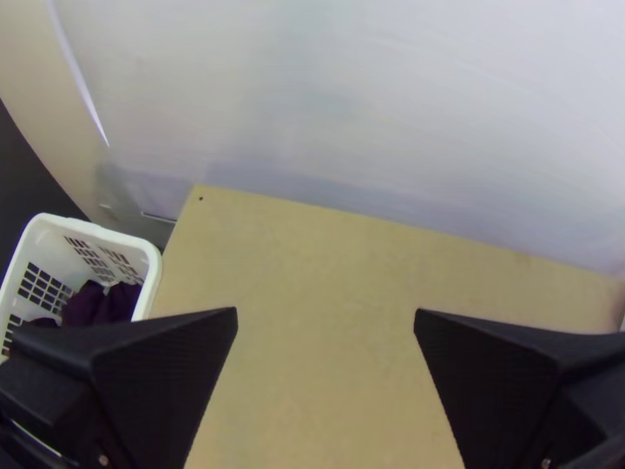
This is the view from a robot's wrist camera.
Estimate the camera's range to the surface at (422,157). -> 19.1 inches
From this vantage point, how far off is the surface at (505,111)? -> 14.0 inches
Can you tell how far the surface at (347,412) is from the camera? -> 12.7 inches
